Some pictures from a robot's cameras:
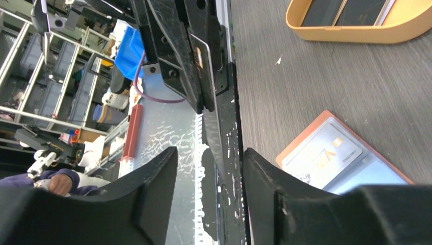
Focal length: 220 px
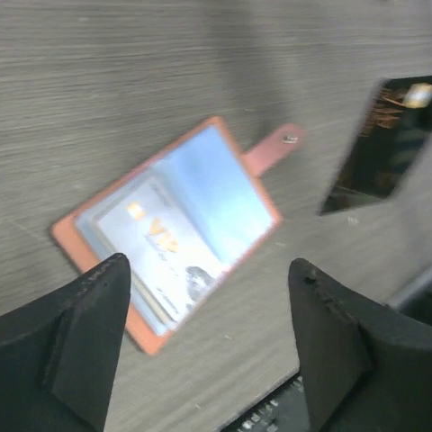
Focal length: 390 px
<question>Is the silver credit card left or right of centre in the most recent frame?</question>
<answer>left</answer>
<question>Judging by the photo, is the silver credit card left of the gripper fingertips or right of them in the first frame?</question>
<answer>right</answer>
